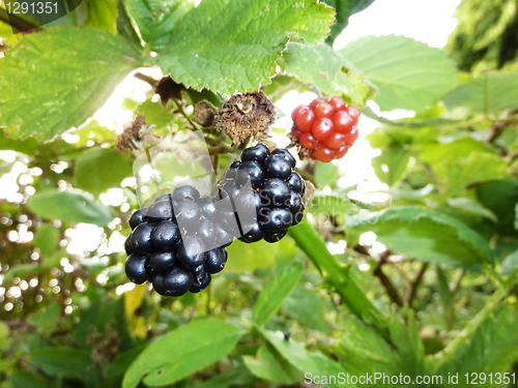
Could you estimate how far the dried brown flower head at pixel x=246, y=116 is from the camera?
=> Approx. 0.076m
Could you estimate how far the ripe black blackberry at pixel x=178, y=242 is from the camera?
=> Approx. 0.067m
Could you estimate how far pixel x=79, y=108 is from the camera?
=> Approx. 0.080m
Could you estimate how far the green leaf at pixel x=427, y=236 is from the camera?
=> Approx. 0.134m
Could you estimate how far pixel x=23, y=59 is from the camera?
=> Approx. 0.079m
